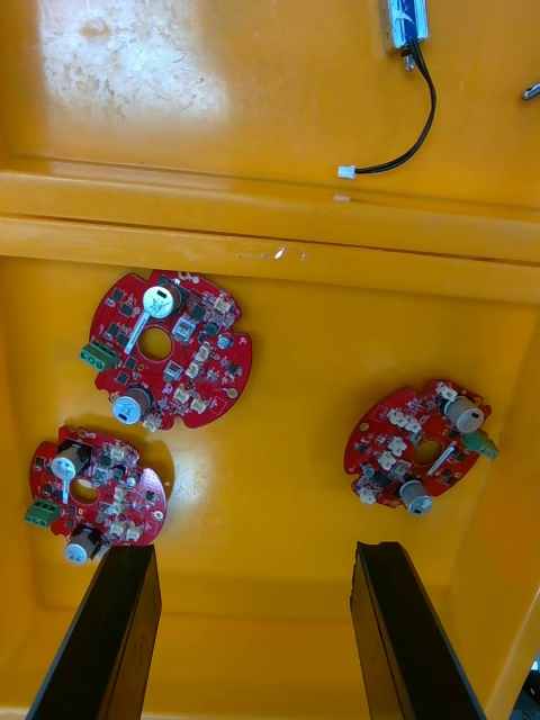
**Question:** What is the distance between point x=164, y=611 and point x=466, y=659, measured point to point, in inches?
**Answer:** 8.4 inches.

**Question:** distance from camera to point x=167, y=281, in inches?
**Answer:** 9.1 inches.

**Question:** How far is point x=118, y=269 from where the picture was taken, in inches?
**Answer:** 9.2 inches.

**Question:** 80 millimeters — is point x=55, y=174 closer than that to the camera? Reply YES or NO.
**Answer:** NO.

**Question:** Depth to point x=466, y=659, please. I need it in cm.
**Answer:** 29.8 centimeters.

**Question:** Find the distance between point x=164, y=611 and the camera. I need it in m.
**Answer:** 0.326 meters.

